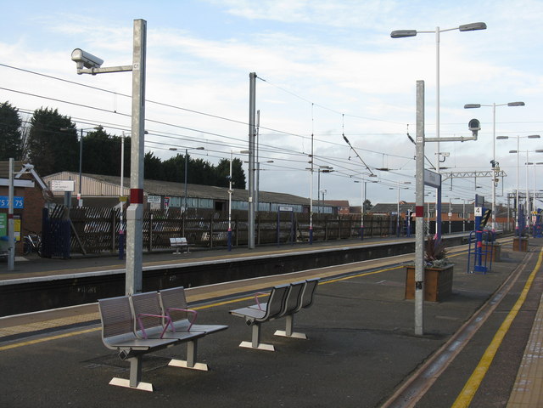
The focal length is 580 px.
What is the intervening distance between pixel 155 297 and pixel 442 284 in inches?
316

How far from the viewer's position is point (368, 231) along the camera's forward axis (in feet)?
163

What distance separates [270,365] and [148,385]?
5.57 ft

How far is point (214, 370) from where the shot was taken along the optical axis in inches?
266

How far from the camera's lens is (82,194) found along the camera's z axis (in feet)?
197

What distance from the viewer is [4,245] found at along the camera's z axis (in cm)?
1972

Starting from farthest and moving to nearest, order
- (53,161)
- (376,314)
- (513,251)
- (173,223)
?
(53,161)
(513,251)
(173,223)
(376,314)

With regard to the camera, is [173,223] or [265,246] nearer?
[173,223]

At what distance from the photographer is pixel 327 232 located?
141 feet

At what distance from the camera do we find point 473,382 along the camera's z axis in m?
6.64

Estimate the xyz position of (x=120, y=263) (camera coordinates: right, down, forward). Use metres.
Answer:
(-5.54, 2.20, 21.27)

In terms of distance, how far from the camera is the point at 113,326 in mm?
6152

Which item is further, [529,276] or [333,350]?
[529,276]

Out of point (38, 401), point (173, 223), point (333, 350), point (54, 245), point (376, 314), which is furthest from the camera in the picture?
point (173, 223)

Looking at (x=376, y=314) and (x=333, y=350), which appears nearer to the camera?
(x=333, y=350)

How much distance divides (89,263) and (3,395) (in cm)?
1588

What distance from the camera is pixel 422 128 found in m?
9.63

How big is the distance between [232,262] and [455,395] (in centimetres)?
1069

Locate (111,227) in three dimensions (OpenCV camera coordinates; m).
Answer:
(-6.75, 0.99, 24.42)

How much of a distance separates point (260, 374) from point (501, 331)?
5.07m

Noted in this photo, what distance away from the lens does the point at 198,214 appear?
30.5 metres

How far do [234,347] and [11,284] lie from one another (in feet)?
16.1

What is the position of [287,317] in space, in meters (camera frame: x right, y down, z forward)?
(0.24, 1.71, 8.76)
